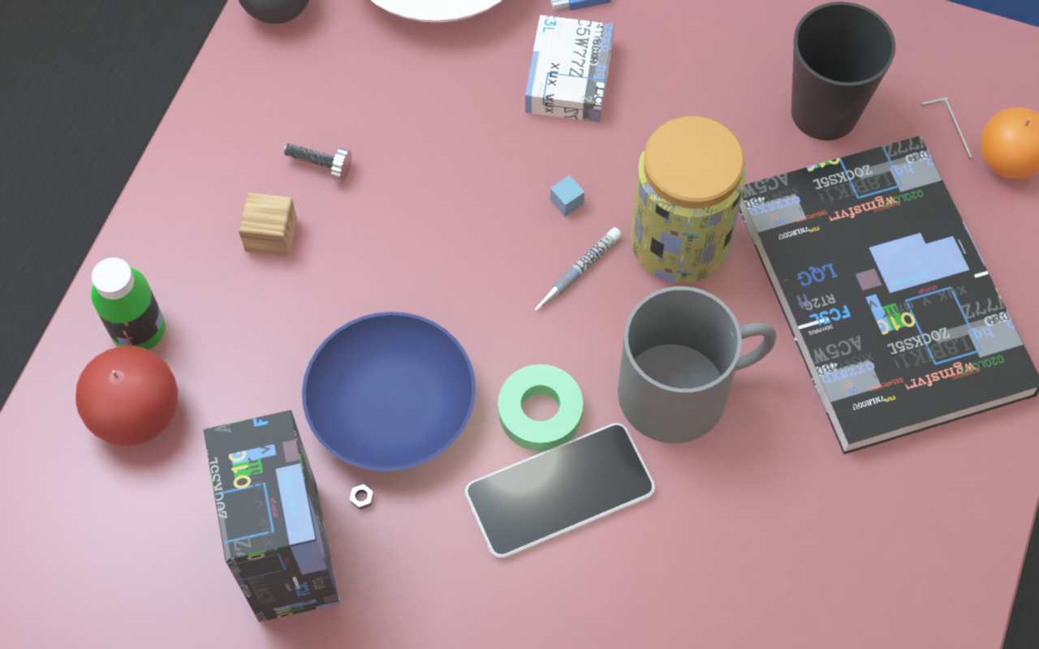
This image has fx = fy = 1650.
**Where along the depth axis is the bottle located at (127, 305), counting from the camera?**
130 centimeters

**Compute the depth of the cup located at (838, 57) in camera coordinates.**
144 centimeters

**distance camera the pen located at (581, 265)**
139 centimeters

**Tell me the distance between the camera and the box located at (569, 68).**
145 centimeters

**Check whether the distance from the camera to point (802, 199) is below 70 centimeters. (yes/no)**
No

